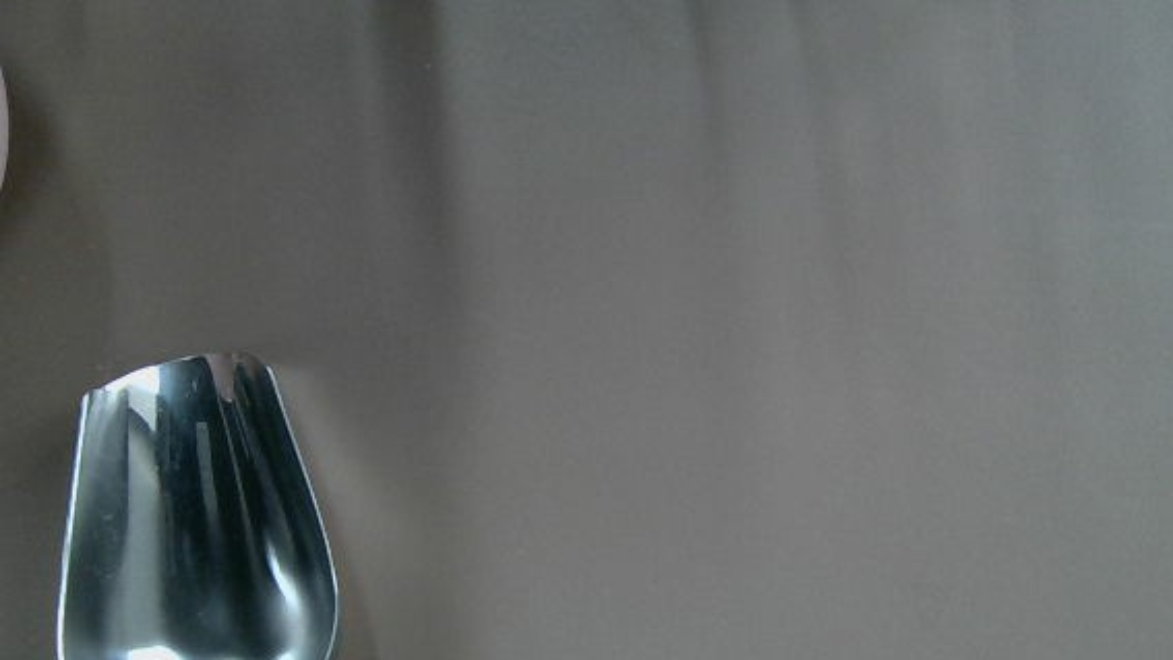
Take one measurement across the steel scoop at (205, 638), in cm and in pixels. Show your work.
Physical size ≈ 9.7 cm
Endpoints: (56, 627), (332, 648)
Size in pixels = √((332 - 56)² + (648 - 627)²) = 277 px
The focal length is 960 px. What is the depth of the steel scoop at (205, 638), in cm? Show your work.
Distance from the camera = focal length · physical size / size in pixels = 960 · 9.7 / 277 = 33.6 cm
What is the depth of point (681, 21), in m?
0.380
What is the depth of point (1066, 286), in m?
0.384
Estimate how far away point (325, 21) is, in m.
0.376
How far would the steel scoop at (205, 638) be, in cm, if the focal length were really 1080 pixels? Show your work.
Distance from the camera = focal length · physical size / size in pixels = 1080 · 9.7 / 277 = 37.8 cm
